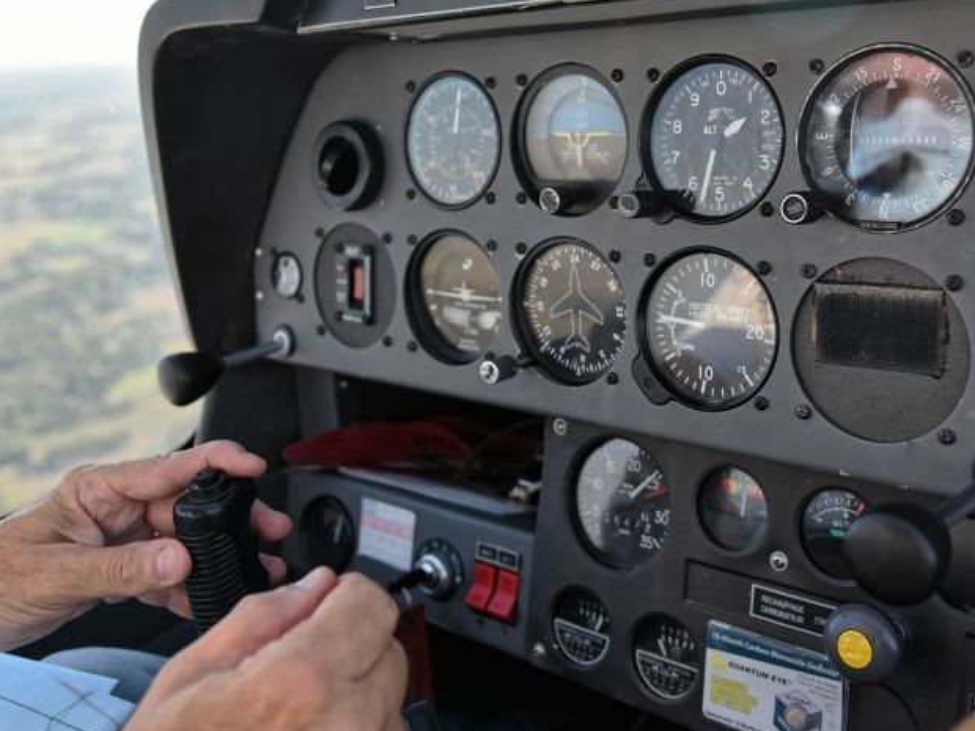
Query: width of the round analog gauge at (889, 137), in mm? No need to be exact.
Result: 84 millimetres
Query: Looking at this photo, what's the depth of the black gauge bezel at (831, 79), in mm? No need to be exact.
Result: 685 millimetres
Query: Tell me the width of the black gauge bezel at (831, 79) in the real world. (Unit: mm) No need to be exact.
Result: 85 millimetres
Query: Depth to the round analog gauge at (889, 137), please. (Unit: mm) No need to be exact.
Result: 673 millimetres
